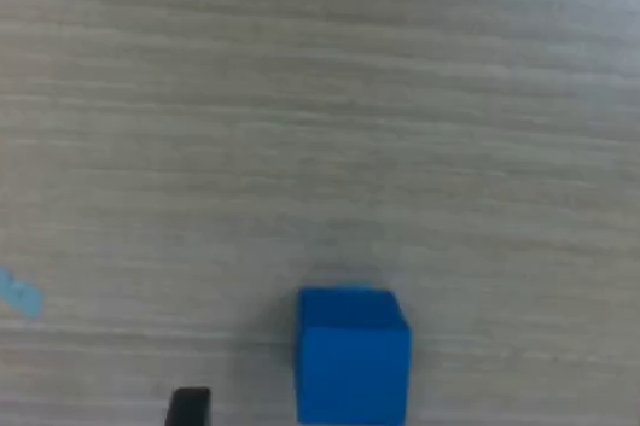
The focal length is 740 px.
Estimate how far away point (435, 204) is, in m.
0.193
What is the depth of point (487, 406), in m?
0.205
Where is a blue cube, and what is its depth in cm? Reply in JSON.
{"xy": [355, 337], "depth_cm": 17.2}
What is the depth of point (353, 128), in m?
0.189
